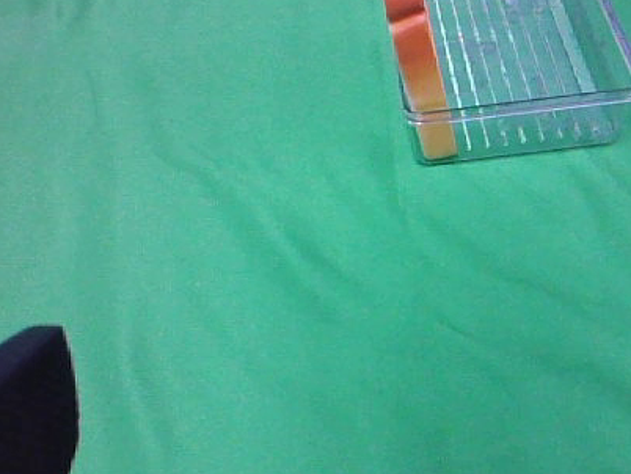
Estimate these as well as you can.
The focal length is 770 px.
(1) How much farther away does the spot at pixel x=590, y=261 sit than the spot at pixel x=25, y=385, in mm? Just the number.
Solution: 295
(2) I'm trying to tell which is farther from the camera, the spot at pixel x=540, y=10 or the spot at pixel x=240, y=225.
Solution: spot at pixel x=540, y=10
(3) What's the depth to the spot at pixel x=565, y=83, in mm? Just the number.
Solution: 476
